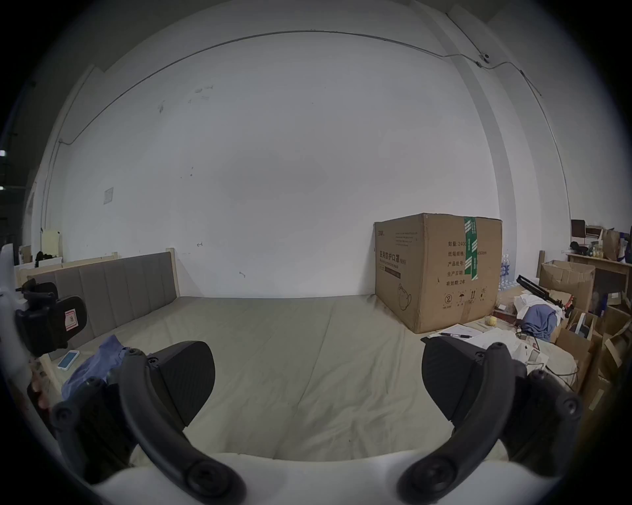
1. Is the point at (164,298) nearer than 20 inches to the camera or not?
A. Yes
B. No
B
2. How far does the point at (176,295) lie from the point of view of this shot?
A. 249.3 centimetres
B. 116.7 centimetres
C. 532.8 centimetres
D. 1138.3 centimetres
B
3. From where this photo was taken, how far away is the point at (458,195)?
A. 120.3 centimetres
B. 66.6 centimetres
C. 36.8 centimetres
A
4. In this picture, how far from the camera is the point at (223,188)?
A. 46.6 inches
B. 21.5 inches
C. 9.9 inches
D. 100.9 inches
A
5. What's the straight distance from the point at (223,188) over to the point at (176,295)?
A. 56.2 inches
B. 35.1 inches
B
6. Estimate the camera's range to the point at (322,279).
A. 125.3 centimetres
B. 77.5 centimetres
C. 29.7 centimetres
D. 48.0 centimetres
A
